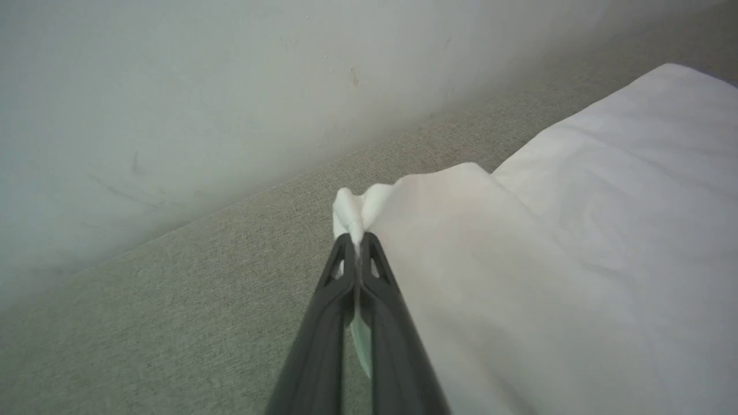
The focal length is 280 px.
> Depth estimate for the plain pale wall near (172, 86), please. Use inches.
8.1 inches, roughly.
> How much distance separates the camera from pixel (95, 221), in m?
Maybe 0.279 metres.
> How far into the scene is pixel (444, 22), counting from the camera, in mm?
238 millimetres or so.
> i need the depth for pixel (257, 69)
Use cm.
I'd estimate 21.7 centimetres.
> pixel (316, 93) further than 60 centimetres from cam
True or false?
false
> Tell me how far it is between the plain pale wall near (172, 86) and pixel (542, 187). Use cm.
~28.3 centimetres
